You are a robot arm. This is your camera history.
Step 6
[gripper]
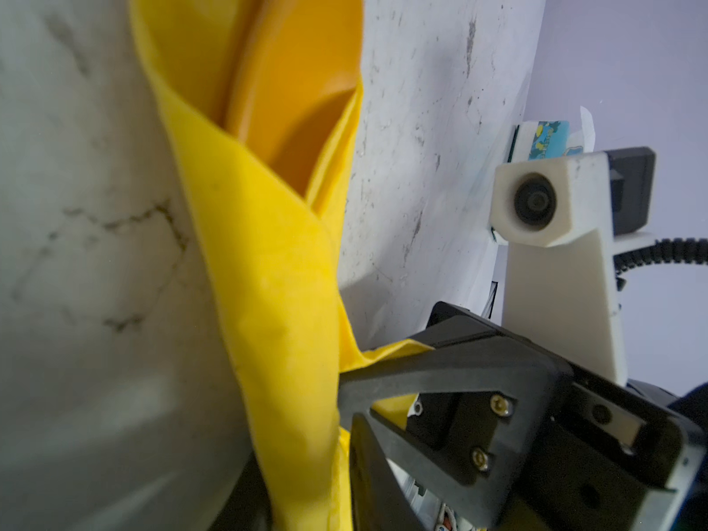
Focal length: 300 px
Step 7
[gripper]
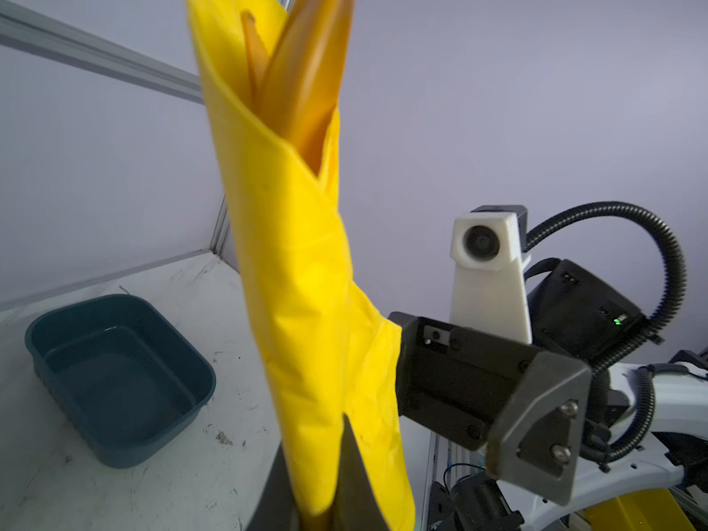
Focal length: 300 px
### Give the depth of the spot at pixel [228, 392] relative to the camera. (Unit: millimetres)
501 millimeters

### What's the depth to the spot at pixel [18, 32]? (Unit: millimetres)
297 millimeters

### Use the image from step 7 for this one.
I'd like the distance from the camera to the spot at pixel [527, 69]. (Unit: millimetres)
563 millimeters

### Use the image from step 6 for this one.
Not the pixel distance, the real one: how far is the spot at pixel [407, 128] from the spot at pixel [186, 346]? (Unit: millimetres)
117 millimeters

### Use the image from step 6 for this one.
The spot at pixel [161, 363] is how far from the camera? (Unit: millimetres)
57 millimeters

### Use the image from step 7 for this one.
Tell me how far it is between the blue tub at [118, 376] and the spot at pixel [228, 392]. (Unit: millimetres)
169 millimeters

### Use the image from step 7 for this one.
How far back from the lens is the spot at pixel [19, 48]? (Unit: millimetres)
310 millimeters

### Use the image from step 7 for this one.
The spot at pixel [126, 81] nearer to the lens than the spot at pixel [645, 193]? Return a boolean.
true

